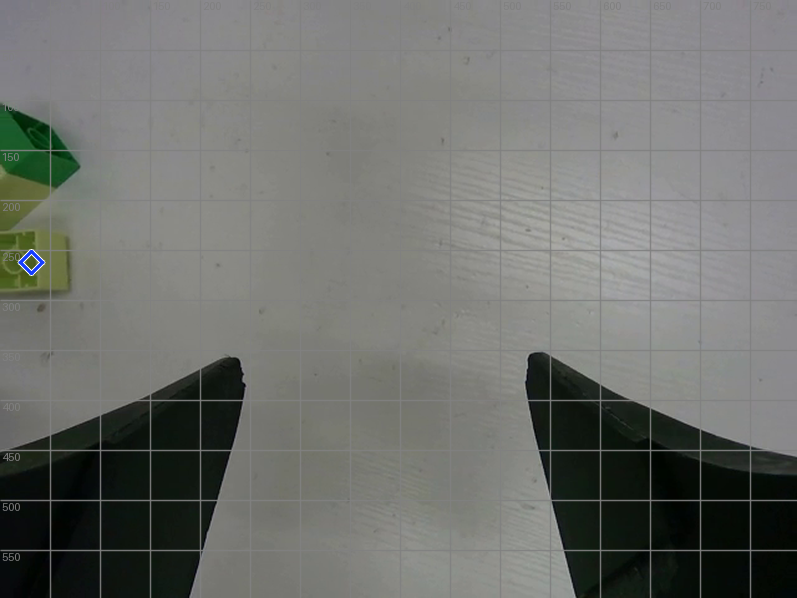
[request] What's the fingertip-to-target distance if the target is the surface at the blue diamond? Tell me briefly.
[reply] 21.8 centimetres away.
